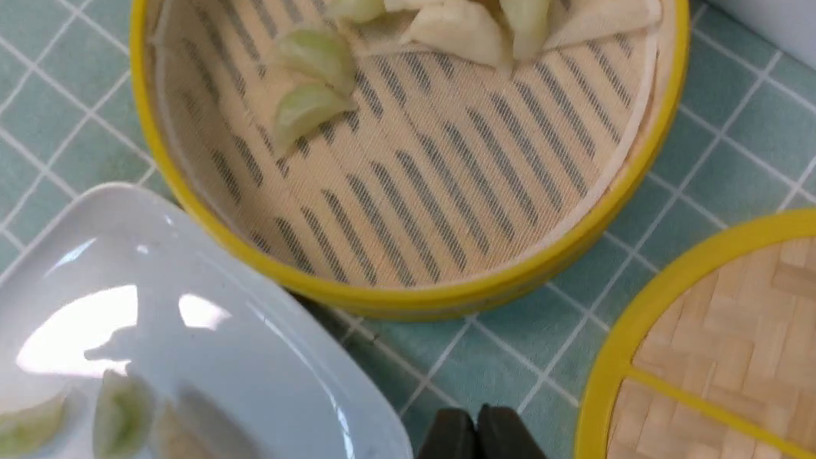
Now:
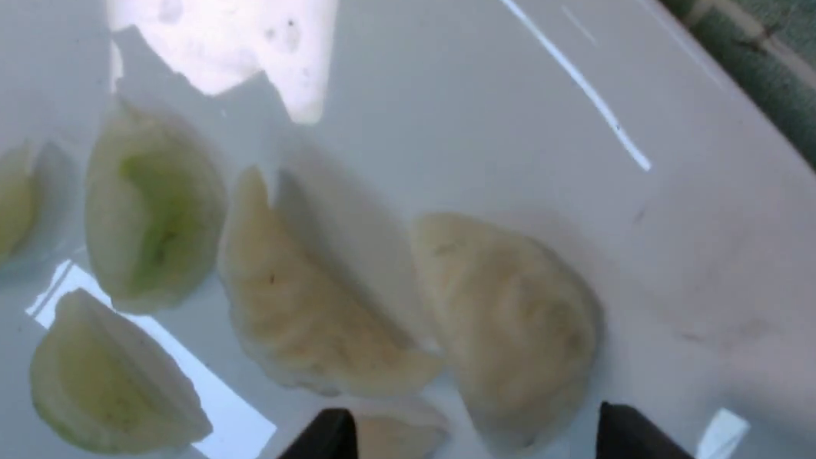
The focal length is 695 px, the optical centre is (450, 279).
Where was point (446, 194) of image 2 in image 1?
[255, 403]
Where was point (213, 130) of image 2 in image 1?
[155, 380]
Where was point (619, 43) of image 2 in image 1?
[313, 345]
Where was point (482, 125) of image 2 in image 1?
[270, 375]
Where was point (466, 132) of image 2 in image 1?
[263, 378]
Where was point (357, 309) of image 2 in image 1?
[214, 456]
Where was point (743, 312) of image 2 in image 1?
[368, 443]
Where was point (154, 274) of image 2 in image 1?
[118, 447]
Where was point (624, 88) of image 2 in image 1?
[318, 360]
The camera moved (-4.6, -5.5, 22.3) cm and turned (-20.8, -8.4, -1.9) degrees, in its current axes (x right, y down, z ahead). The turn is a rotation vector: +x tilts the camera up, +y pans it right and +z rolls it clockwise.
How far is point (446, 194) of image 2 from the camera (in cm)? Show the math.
In image 1: (255, 403)
Lens distortion: small
Corrected for the turn = (255, 403) rotated by (20.8, 8.4, 1.9) degrees = (362, 143)
Disparity in x = 362 - 446 = -84 px
Pixels from centre = 362 - 450 = -88 px
Depth = (focal length × move right - pixels from centre × move ahead) / disparity = (695 × (-4.6) - (-88) × 22.3) / (-84) = (-3197 - (-1962.4)) / (-84) = -1234.6 / (-84) = 14.7 cm
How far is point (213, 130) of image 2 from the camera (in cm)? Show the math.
In image 1: (155, 380)
Lens distortion: small
Corrected for the turn = (155, 380) rotated by (20.8, 8.4, 1.9) degrees = (267, 117)
Disparity in x = 267 - 213 = 54 px
Pixels from centre = 267 - 450 = -183 px
Depth = (focal length × move right - pixels from centre × move ahead) / disparity = (695 × (-4.6) - (-183) × 22.3) / 54 = (-3197 - (-4080.9)) / 54 = 883.9 / 54 = 16.4 cm
